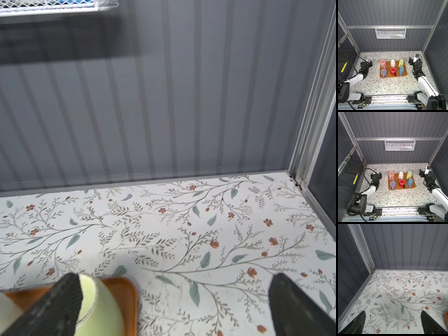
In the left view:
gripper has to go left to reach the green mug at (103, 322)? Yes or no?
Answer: yes
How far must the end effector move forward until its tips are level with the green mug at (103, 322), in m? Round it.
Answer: 0.08
